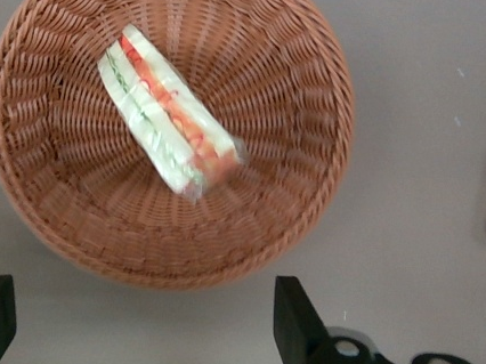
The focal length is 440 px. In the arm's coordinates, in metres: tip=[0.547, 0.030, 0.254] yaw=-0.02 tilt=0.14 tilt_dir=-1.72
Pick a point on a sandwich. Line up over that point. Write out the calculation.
Sandwich: pixel (169, 114)
Going straight down, the gripper lands at: (164, 162)
Error right in the image ≈ 0.002 m
Error up in the image ≈ 0.026 m
Image right, in the arm's axes = (cos(yaw), sin(yaw)) = (cos(-0.02), sin(-0.02)) = (1.000, -0.020)
Image up, in the arm's axes = (-sin(yaw), cos(yaw)) = (0.020, 1.000)
Move = error right · image right + error up · image up = 0.002 · (1.000, -0.020) + 0.026 · (0.020, 1.000) = (0.003, 0.026) m
Target = tip + move = (0.547, 0.030) + (0.003, 0.026) = (0.550, 0.056) m
Length of the move = √(0.003² + 0.026²) = 0.026 m
Already lined up (within 0.02 m)? 0.026 ≥ 0.02, so no
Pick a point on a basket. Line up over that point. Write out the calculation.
Basket: pixel (58, 236)
Going straight down, the gripper lands at: (164, 162)
Error right in the image ≈ -0.097 m
Error up in the image ≈ -0.096 m
Image right, in the arm's axes = (cos(yaw), sin(yaw)) = (cos(-0.02), sin(-0.02)) = (1.000, -0.020)
Image up, in the arm's axes = (-sin(yaw), cos(yaw)) = (0.020, 1.000)
Move = error right · image right + error up · image up = -0.097 · (1.000, -0.020) + (-0.096) · (0.020, 1.000) = (-0.099, -0.094) m
Target = tip + move = (0.547, 0.030) + (-0.099, -0.094) = (0.448, -0.064) m
Length of the move = √((-0.099)² + (-0.094)²) = 0.137 m
Already lined up (within 0.02 m)? 0.137 ≥ 0.02, so no
